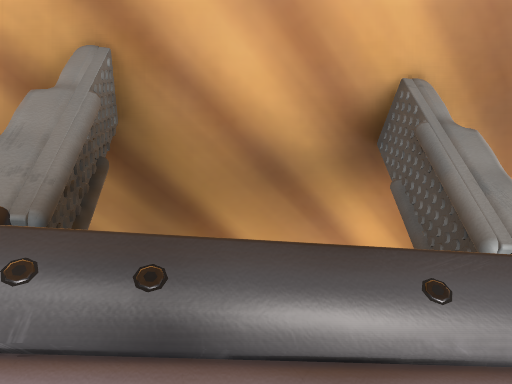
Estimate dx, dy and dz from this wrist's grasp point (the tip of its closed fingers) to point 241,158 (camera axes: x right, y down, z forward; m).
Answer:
(-0.006, 0.019, 0.017)

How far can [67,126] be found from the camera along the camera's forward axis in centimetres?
10.3

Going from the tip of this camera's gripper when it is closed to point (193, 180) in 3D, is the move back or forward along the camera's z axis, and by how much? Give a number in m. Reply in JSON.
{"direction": "forward", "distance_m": 0.024}

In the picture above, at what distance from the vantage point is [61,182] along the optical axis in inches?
3.58

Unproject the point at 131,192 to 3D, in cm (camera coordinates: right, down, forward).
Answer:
(-5.1, 0.0, 17.7)

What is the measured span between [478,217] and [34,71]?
0.137 meters

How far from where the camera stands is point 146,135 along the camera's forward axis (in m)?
0.158

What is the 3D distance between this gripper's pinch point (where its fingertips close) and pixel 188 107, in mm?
24

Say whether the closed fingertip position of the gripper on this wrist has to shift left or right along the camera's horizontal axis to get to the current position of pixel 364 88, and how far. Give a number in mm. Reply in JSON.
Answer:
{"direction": "right", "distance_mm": 37}

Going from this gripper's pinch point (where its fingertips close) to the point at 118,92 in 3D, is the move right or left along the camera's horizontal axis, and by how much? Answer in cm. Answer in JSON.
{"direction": "left", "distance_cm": 4.7}

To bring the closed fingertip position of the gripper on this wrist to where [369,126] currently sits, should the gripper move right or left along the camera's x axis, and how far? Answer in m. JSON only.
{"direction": "right", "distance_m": 0.042}

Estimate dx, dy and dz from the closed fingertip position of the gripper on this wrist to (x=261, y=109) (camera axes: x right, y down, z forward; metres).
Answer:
(0.002, 0.003, 0.003)

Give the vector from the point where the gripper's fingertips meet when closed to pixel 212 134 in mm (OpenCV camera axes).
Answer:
(-16, 11, 9)

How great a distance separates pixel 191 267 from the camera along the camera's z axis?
0.064m

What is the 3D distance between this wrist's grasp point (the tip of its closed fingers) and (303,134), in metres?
0.023

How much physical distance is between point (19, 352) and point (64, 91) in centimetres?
7.6

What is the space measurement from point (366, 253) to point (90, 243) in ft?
0.142

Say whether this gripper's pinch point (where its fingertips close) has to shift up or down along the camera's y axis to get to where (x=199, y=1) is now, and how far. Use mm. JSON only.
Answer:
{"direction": "up", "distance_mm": 24}

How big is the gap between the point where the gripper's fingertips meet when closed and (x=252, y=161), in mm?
27

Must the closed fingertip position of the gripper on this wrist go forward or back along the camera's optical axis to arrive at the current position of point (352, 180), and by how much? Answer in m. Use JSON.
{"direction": "forward", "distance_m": 0.026}
